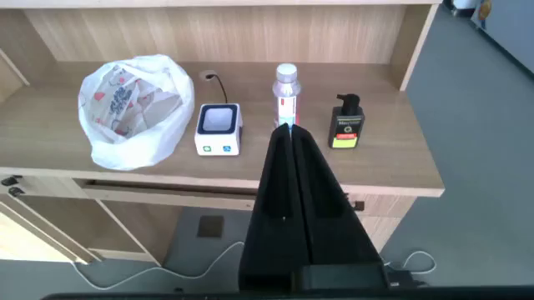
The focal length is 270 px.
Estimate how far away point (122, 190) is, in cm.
70.1
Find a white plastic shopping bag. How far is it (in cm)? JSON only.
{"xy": [133, 107], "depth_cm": 72.9}
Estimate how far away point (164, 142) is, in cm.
60.2
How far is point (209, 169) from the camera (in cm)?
61.1
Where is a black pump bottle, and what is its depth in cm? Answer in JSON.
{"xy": [346, 123], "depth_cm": 57.8}
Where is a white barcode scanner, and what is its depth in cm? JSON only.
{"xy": [219, 129], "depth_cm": 61.3}
